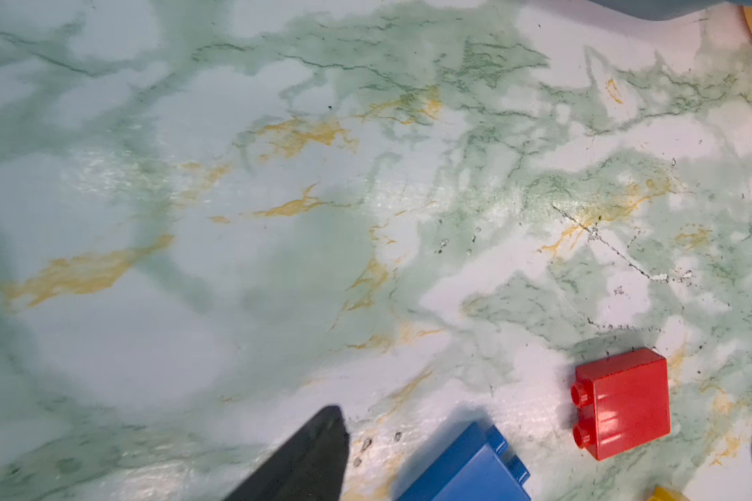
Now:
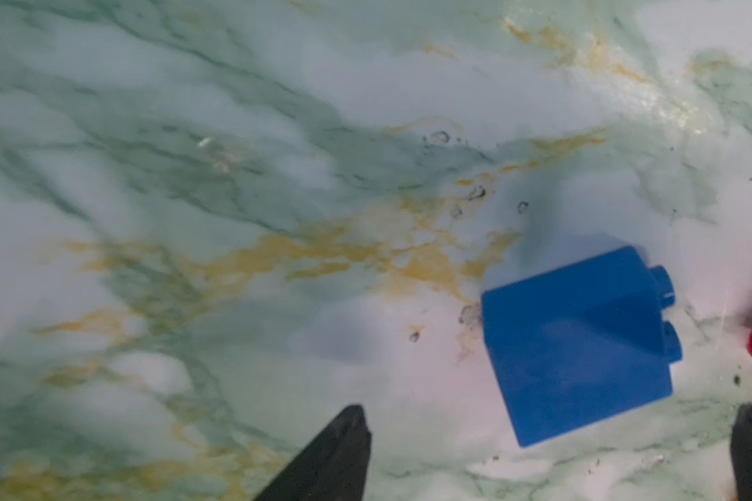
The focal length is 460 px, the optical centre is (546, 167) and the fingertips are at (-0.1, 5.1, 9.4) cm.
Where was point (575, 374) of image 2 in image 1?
out of view
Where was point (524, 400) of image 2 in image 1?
out of view
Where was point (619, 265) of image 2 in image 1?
[470, 438]
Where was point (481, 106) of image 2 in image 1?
[350, 394]
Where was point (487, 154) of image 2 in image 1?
[364, 418]
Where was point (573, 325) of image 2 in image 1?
[450, 491]
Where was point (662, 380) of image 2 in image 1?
[521, 495]
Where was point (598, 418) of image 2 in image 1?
out of view
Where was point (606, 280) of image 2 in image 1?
[462, 452]
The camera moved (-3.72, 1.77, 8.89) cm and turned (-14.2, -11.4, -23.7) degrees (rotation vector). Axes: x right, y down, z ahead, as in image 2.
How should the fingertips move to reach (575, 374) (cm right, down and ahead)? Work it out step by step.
In image 1: out of view, so can't triangulate
Depth ≈ 10.3 cm
Right of the camera ≈ 0.7 cm
Down from the camera ≈ 4.4 cm
From the fingertips = (right, down, depth) - fingertips = (0.7, 4.4, 10.3) - (-0.1, 5.1, 9.4) = (0.8, -0.7, 0.9) cm
Between the fingers? maybe
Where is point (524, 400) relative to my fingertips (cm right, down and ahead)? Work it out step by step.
In image 1: out of view, so can't triangulate
Depth ≈ 10.2 cm
Right of the camera ≈ -0.5 cm
Down from the camera ≈ 4.9 cm
From the fingertips = (right, down, depth) - fingertips = (-0.5, 4.9, 10.2) - (-0.1, 5.1, 9.4) = (-0.4, -0.2, 0.8) cm
Between the fingers? maybe
